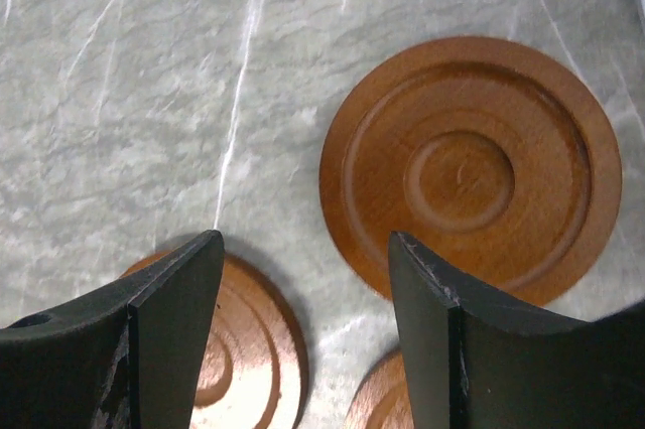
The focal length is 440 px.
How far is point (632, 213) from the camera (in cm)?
16.0
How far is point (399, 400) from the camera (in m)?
0.18
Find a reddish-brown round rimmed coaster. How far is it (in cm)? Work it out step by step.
Position in the image: (472, 162)
Endpoints: (321, 164), (620, 174)
Apparent size = sqrt((620 - 321)**2 + (174 - 164)**2) = 299 px
True size ~ 11.0 cm
Distance from the camera = focal length * true size / apparent size = 440 * 11.0 / 299 = 16.2 cm
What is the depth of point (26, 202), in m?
0.24
